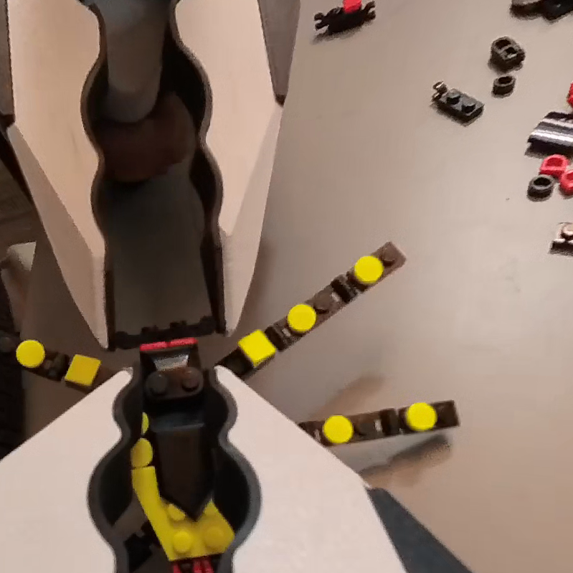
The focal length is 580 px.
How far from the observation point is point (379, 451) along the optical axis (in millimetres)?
181

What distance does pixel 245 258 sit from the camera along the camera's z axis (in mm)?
164

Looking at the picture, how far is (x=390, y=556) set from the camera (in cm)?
7.8

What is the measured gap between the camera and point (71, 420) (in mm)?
101

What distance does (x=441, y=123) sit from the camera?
0.27 meters

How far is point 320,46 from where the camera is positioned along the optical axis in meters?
0.32

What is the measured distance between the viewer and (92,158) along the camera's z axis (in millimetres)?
159

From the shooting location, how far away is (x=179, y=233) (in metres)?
0.26
